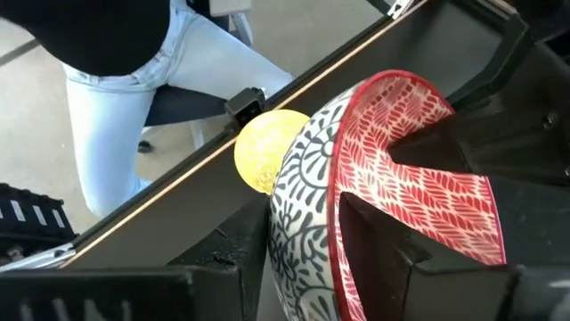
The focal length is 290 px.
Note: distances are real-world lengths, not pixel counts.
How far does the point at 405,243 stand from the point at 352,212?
0.078 feet

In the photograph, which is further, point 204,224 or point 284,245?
point 204,224

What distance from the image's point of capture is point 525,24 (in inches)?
4.89

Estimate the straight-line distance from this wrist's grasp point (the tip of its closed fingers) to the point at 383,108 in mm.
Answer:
59

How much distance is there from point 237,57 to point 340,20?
827 millimetres

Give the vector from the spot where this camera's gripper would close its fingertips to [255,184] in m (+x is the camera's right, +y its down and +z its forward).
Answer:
(-0.048, 0.012, 0.264)

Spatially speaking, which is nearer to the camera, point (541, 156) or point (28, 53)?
point (541, 156)

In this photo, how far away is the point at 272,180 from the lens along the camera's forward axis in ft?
1.348

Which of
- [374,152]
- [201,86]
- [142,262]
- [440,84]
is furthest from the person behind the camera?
[201,86]

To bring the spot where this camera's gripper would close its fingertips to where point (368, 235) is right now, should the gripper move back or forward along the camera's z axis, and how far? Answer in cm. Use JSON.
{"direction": "back", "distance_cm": 3.1}

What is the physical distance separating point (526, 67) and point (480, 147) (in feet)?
0.116

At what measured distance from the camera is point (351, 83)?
18.70 inches

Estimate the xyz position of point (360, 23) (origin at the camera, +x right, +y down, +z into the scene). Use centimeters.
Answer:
(35.7, -64.2, 136.5)

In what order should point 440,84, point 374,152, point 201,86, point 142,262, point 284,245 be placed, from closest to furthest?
point 284,245 < point 374,152 < point 142,262 < point 440,84 < point 201,86

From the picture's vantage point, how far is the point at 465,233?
148mm

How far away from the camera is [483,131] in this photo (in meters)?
0.124

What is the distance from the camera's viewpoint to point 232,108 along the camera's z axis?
409mm

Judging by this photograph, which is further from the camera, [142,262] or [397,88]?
[142,262]

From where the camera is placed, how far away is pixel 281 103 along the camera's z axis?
468 millimetres

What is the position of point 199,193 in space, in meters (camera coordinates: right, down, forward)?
(-0.124, 0.049, 0.427)

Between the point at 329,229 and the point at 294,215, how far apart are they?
13 millimetres

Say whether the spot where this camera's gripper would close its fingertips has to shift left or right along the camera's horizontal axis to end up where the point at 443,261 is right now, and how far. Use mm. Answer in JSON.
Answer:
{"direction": "right", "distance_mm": 22}

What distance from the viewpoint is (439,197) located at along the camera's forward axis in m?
0.155

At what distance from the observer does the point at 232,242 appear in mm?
69

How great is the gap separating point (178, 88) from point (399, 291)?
879 millimetres

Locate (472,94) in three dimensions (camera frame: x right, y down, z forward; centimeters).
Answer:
(9.0, -3.1, 13.8)

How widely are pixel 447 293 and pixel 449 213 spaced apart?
12.0cm
